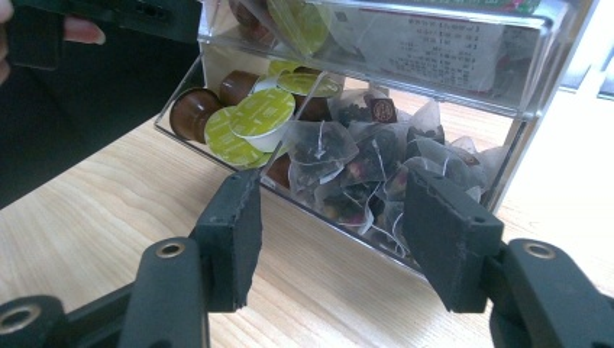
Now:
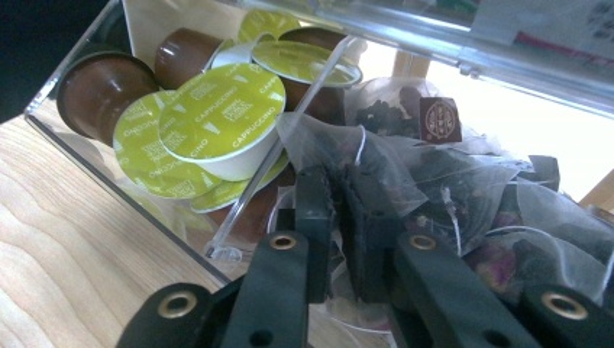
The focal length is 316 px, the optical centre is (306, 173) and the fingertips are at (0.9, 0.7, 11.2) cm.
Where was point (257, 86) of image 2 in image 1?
[280, 99]
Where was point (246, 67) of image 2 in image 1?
[274, 89]
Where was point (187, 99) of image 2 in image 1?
[243, 108]
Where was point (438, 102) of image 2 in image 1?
[380, 101]
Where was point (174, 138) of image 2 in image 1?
[239, 128]
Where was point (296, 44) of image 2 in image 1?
[303, 74]
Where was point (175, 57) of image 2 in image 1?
[232, 87]
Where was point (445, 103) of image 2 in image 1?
[385, 101]
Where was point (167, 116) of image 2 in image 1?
[234, 118]
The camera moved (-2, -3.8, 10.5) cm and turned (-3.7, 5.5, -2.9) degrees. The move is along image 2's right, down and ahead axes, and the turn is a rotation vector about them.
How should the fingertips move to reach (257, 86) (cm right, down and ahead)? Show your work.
Same point in image 1: (280, 99)
Lens distortion: small
Without the rotation = (280, 99) rotated by (3.7, -5.5, 2.9) degrees = (253, 74)
Shift in y = 74 - 86 = -12 px
Pixels from centre = 74 - 173 = -99 px
Depth = (focal length × move down - pixels from centre × move ahead) / shift = (316 × (-3.8) - (-99) × 10.5) / (-12) = (-1200.8 - (-1039.5)) / (-12) = -161.3 / (-12) = 13.4 cm
Right of the camera = (x - centre x) × depth / focal length = (257 - 306) × 13.4 / 316 = -2.1 cm
Down from the camera = (y - centre y) × depth / focal length = (86 - 173) × 13.4 / 316 = -3.7 cm
Offset = (right, down, depth) - fingertips = (-2.1, -3.7, 13.4) - (0.9, 0.7, 11.2) = (-3.0, -4.4, 2.2) cm
If I closed now, would that point be between the fingertips? no
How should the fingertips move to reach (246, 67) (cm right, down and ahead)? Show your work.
Same point in image 1: (274, 89)
Lens distortion: small
Without the rotation = (274, 89) rotated by (3.7, -5.5, 2.9) degrees = (247, 63)
Shift in y = 63 - 67 = -4 px, too small to triangulate
Depth by eye ≈ 13.6 cm
Right of the camera = (x - centre x) × depth / focal length = (246 - 306) × 13.6 / 316 = -2.6 cm
Down from the camera = (y - centre y) × depth / focal length = (67 - 173) × 13.6 / 316 = -4.6 cm
Offset = (right, down, depth) - fingertips = (-2.6, -4.6, 13.6) - (0.9, 0.7, 11.2) = (-3.5, -5.3, 2.4) cm
If I closed now, would that point be between the fingertips? no
